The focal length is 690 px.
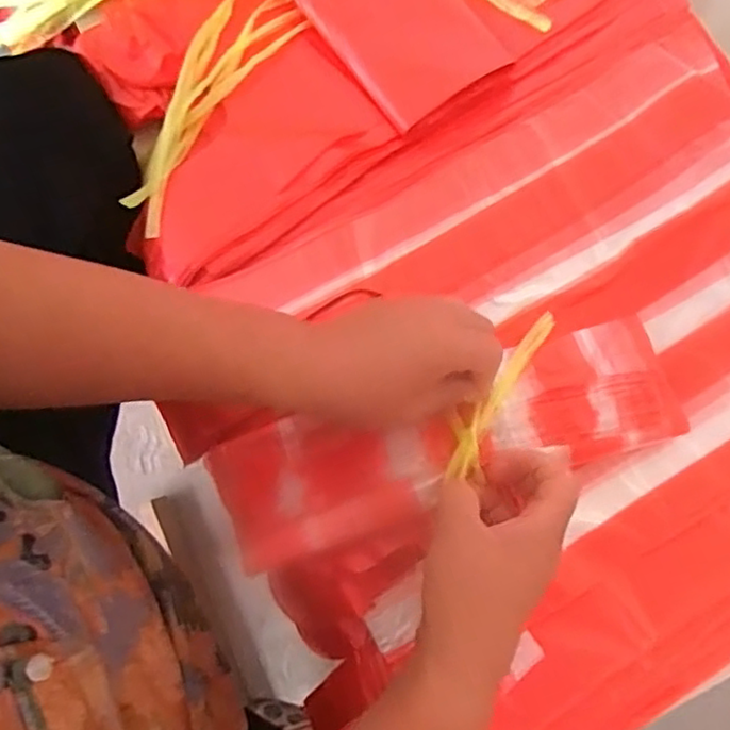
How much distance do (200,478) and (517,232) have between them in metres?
0.579

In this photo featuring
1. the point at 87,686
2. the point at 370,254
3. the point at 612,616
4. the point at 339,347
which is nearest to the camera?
the point at 87,686

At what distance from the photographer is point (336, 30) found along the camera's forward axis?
55.3 centimetres

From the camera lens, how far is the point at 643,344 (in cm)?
47.4

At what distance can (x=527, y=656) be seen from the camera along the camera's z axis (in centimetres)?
45.4

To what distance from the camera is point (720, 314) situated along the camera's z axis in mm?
506

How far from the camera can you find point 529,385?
46.9 cm

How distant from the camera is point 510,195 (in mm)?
529

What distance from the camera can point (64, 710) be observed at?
0.278 metres

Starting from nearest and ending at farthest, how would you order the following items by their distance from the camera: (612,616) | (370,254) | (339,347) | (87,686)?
(87,686) < (339,347) < (612,616) < (370,254)

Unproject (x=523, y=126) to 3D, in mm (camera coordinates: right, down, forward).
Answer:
(122, -185, 537)

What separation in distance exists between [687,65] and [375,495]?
1.305ft

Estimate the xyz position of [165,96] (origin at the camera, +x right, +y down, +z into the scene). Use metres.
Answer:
(-0.154, -0.208, 0.537)

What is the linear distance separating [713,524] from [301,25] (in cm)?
49.1

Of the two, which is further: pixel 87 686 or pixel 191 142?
pixel 191 142

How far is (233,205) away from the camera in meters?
0.526

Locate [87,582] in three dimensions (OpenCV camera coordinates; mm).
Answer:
(-144, 113, 360)

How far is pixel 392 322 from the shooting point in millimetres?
413

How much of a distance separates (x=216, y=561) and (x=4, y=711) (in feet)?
2.187

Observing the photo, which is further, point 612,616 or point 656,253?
point 656,253

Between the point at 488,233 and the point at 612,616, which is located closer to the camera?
the point at 612,616

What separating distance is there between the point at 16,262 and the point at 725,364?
1.525 feet

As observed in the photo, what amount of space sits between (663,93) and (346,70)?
24.4 centimetres
